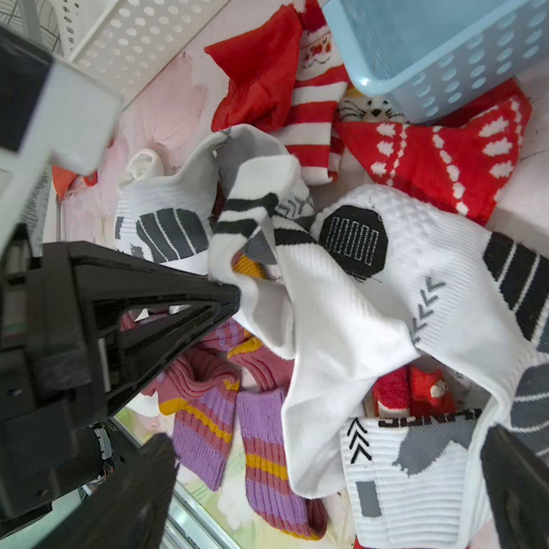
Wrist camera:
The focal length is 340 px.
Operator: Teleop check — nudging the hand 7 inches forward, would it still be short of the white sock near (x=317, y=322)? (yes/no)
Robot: no
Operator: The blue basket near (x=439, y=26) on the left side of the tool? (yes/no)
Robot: no
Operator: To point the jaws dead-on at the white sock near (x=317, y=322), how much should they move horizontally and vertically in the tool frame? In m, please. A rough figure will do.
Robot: The sideways and vertical offset from the gripper's axis to the white sock near (x=317, y=322) is 0.01 meters to the left and 0.04 meters down.
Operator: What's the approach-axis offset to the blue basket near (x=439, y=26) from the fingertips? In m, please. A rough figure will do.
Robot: 0.22 meters in the pointing direction.
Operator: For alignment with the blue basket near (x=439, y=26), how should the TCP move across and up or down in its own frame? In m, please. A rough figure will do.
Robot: Shift 0.08 meters to the right and 0.12 meters up.
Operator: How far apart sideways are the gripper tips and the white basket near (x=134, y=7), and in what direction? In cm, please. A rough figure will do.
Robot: It's 18 centimeters to the left.
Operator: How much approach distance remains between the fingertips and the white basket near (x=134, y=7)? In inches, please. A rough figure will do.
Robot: About 12 inches.
